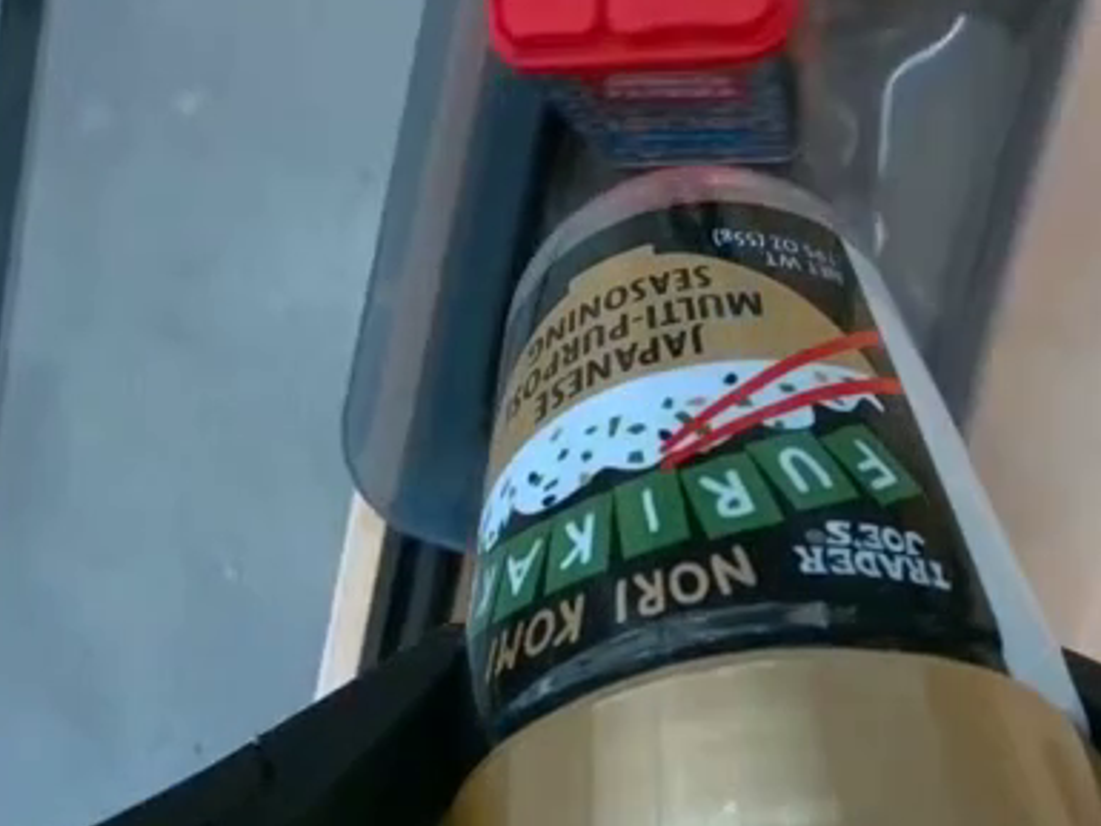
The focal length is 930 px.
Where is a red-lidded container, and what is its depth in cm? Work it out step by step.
Pixel: (659, 55)
Opposite edges: (530, 74), (790, 74)
Apparent size = 790 - 530 = 260 px
True size: about 5.7 cm
Distance from the camera = focal length * true size / apparent size = 930 * 5.7 / 260 = 20.4 cm
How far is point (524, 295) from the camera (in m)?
0.128
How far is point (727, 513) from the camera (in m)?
0.078
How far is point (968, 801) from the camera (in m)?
0.063
